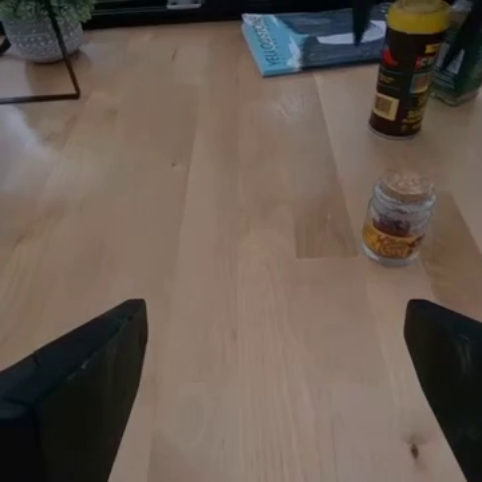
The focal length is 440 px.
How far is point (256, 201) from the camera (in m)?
0.346
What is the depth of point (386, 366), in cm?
24.1
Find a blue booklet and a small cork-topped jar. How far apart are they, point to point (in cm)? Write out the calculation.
Blue booklet: at (299, 42), depth ≈ 53.9 cm
Small cork-topped jar: at (400, 206), depth ≈ 26.2 cm
Gap across the image ≈ 23.2 cm
Depth gap = 53.9 - 26.2 = 27.7 cm
Total distance = √(gap across the image² + depth gap²) = √(23.2² + 27.7²) = 36.1 cm
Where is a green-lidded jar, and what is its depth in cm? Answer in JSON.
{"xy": [457, 79], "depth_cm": 41.9}
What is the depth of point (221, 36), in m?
0.583
